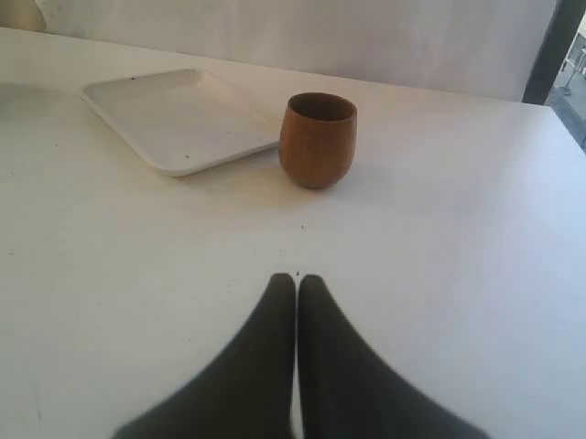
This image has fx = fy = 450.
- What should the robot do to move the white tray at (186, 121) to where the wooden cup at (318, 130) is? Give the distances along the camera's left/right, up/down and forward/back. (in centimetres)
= 14.9 right; 3.3 down; 14.3 back
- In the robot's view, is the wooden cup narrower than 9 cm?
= Yes
